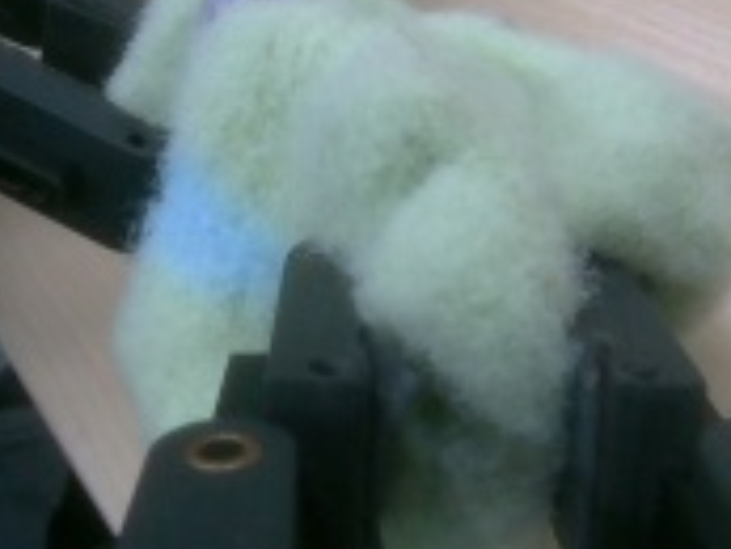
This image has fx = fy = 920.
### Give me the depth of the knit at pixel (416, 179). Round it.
approx. 8 cm

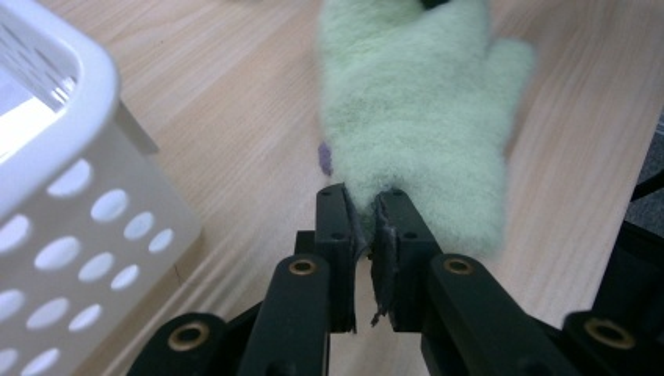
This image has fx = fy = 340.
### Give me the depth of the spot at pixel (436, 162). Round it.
approx. 9 cm

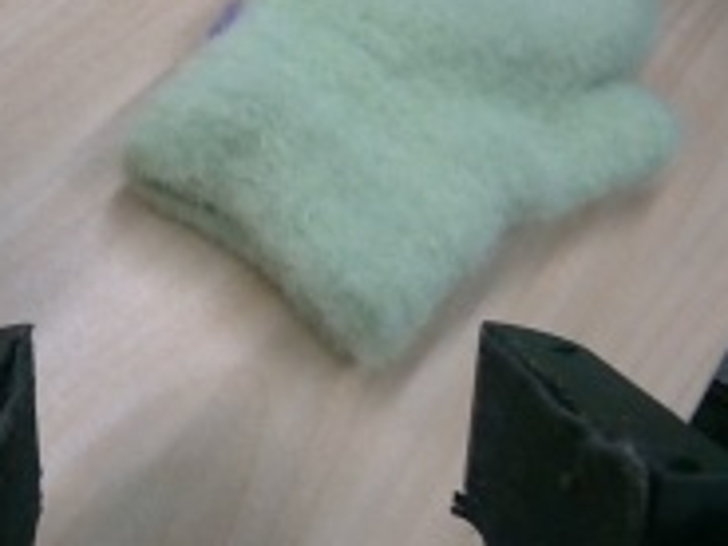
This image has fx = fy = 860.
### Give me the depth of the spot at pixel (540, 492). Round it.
approx. 9 cm

